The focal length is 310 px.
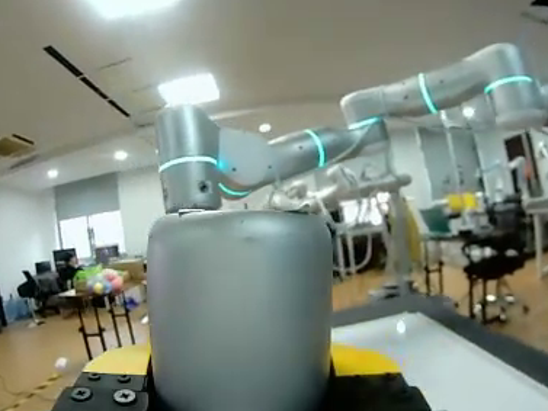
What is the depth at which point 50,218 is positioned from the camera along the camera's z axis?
4730 millimetres

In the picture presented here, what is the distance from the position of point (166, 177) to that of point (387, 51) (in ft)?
10.72

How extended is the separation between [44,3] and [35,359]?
313.3 cm

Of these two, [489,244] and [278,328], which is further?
[489,244]

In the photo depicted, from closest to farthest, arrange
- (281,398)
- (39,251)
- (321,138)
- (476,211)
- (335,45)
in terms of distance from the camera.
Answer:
(281,398)
(321,138)
(335,45)
(476,211)
(39,251)

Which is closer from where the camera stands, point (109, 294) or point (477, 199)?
point (109, 294)

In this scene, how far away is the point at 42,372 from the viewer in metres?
1.84

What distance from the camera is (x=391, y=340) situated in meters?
0.52

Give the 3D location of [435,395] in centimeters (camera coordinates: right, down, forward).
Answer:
(21.7, 24.3, 30.5)

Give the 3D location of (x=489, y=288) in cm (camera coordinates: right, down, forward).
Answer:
(203.8, 74.8, 230.1)

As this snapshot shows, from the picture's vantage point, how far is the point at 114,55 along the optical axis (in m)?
2.15

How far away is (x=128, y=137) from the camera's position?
3916mm

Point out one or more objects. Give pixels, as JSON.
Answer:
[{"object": "probe", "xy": [240, 289]}]

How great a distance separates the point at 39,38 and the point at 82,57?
47.9cm

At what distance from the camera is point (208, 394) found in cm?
6.3

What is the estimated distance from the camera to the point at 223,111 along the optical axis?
395.2 centimetres

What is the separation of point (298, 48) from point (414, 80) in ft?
8.07

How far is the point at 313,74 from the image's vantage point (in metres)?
3.33
